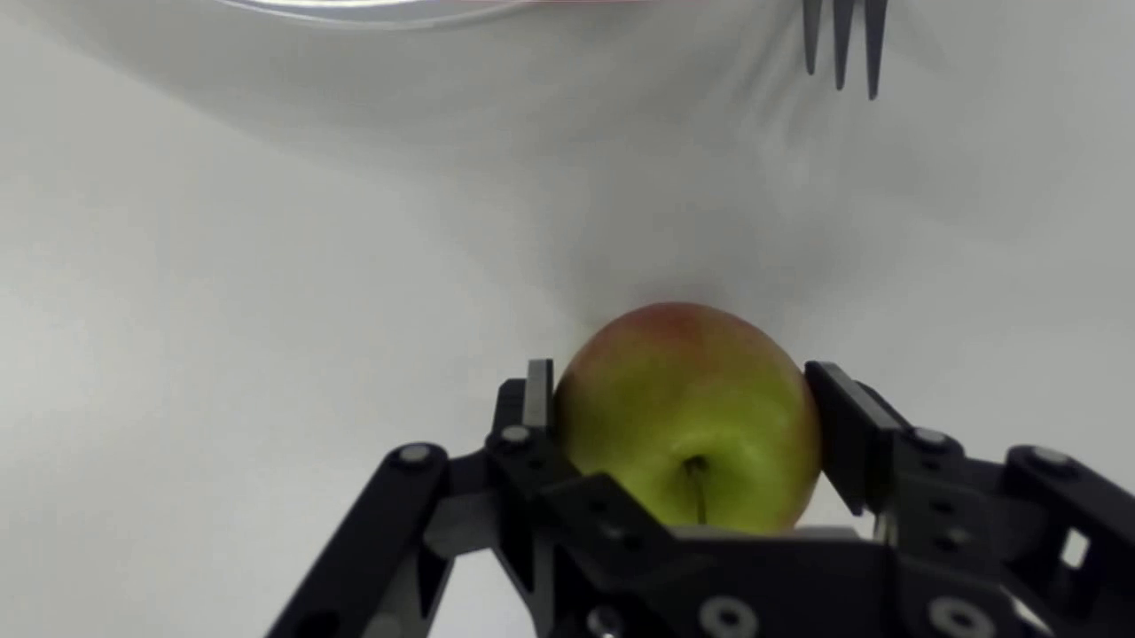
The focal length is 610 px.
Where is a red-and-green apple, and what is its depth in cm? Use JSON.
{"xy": [678, 389], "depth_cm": 13.7}
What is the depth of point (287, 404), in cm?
19.6
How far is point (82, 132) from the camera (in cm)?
17.2
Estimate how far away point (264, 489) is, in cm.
20.4
